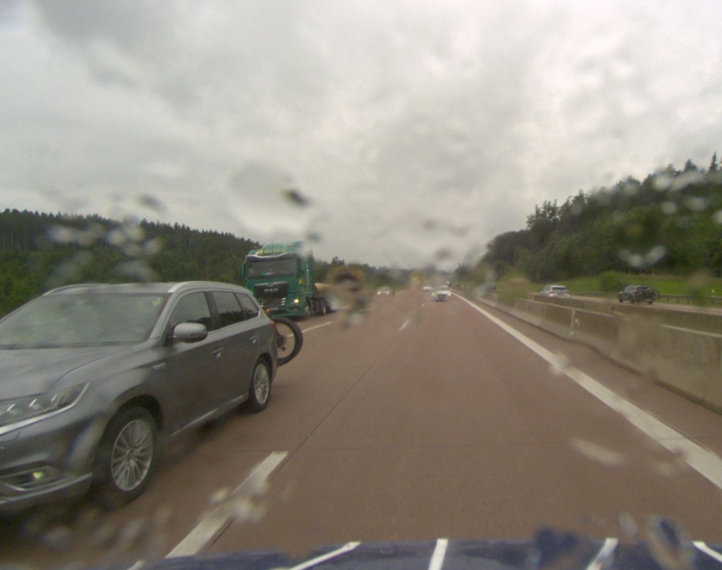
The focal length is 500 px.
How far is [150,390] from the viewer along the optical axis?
4.41 meters

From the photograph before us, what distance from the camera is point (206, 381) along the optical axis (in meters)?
5.13

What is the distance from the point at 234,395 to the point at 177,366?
112cm

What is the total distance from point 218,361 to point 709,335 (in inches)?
367

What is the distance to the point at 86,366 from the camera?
4.41 metres

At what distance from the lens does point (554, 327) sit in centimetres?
1366

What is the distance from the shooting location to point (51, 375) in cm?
392

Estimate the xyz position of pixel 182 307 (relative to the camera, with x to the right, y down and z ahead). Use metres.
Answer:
(-1.66, 0.22, 5.23)

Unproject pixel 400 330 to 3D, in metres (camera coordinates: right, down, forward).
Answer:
(1.57, 1.63, 18.06)

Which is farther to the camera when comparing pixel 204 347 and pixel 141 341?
pixel 141 341

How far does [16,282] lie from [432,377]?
319 ft

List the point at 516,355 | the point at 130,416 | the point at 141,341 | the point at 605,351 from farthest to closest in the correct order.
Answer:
the point at 516,355
the point at 605,351
the point at 141,341
the point at 130,416

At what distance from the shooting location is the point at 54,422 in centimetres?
368

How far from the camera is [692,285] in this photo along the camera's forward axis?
171 ft

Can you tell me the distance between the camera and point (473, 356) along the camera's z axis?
10849 mm

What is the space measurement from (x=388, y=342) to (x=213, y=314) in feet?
29.6

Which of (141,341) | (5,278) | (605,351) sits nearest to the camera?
(141,341)

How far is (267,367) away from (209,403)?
5.71 feet

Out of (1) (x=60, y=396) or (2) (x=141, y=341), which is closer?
(1) (x=60, y=396)

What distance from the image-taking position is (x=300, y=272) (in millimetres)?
23806

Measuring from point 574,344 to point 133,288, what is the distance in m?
45.5

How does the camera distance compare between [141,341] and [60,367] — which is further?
[141,341]

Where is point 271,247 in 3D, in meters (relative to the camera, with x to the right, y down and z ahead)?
(-4.06, -1.83, 25.45)
